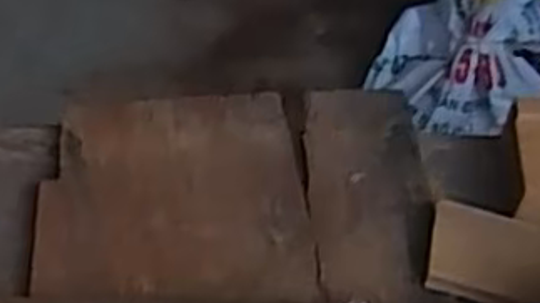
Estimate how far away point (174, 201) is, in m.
0.65
